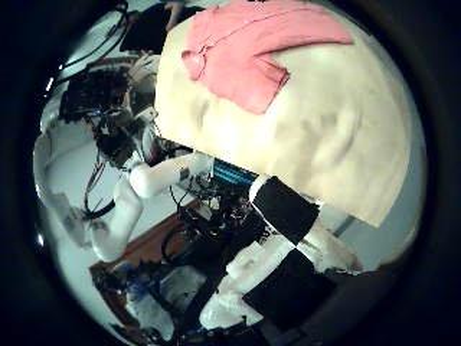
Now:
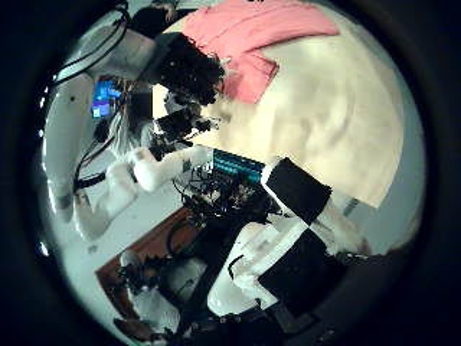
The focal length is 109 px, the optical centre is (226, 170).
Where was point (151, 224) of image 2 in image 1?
[148, 225]
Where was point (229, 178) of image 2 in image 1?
[230, 188]
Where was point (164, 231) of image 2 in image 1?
[161, 233]
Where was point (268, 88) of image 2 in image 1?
[277, 97]
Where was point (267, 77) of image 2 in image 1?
[276, 84]
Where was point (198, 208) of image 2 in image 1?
[193, 223]
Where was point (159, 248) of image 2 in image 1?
[154, 251]
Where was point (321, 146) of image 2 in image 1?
[329, 162]
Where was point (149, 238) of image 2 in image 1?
[145, 240]
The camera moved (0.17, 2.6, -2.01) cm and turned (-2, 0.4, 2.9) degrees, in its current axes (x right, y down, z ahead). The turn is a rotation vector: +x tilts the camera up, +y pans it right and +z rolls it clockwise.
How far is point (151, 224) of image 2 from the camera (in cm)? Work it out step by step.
Match in image 1: (148, 225)
Lens distortion: too large to triangulate
Depth ≈ 127.0 cm
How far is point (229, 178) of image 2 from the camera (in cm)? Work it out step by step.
Match in image 1: (230, 188)
Lens distortion: small
Corrected for the turn = (230, 188) rotated by (2, -0.4, -2.9) degrees = (230, 184)
Shift in y = 184 - 178 = 6 px, too small to triangulate
Depth ≈ 52.1 cm
